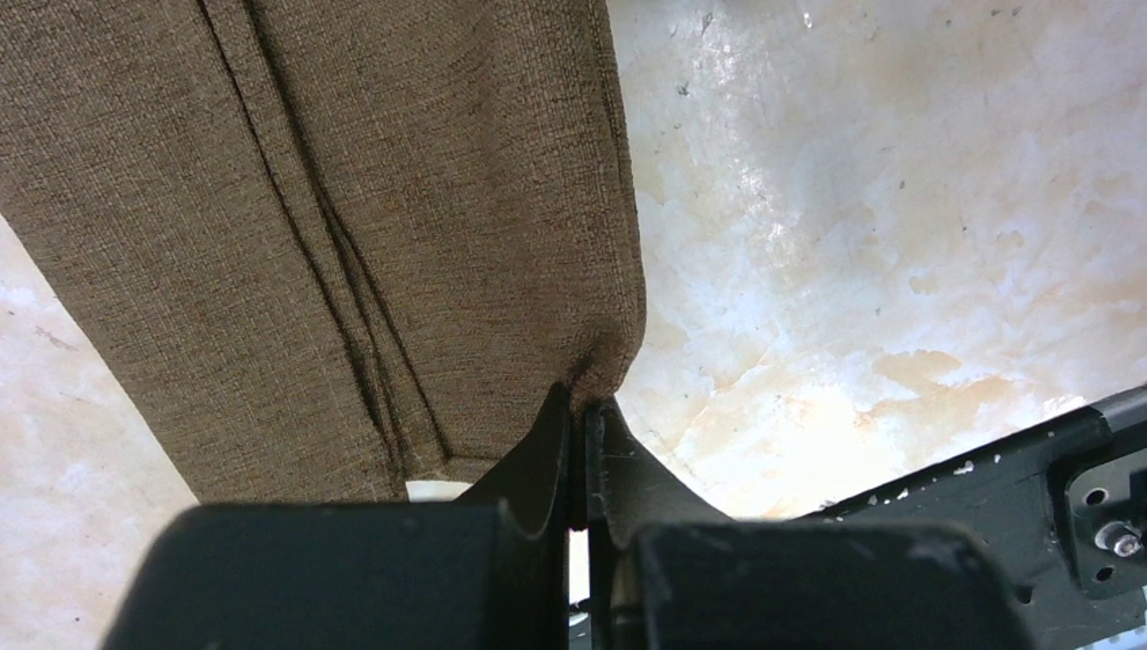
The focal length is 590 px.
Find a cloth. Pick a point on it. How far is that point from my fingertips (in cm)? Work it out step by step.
Where the fingertips would meet: pixel (583, 401), depth ~ 14.9 cm
Cloth: pixel (321, 213), depth ~ 16.1 cm
Forward = object depth - fingertip depth = 16.1 - 14.9 = 1.2 cm
Right of the fingertips ~ -7.3 cm
Down from the fingertips ~ -5.0 cm
Distance = sqrt(forward**2 + right**2 + down**2) = sqrt(1.2**2 + (-7.3)**2 + (-5.0)**2) = 8.9 cm
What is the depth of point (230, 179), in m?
0.15
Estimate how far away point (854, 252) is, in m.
0.18
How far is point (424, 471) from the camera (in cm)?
19.6
